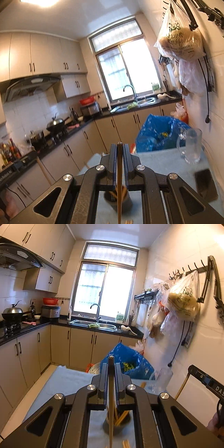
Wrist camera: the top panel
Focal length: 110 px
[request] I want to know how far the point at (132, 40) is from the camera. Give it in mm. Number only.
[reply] 1759
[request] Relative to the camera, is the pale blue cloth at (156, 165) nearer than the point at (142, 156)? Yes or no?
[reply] yes
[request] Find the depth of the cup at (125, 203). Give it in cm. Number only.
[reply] 23.3
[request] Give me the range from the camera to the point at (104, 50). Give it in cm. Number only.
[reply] 203.5
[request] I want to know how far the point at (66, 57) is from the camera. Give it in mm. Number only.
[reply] 1646
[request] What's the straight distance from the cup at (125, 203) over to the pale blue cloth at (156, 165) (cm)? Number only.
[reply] 26.6
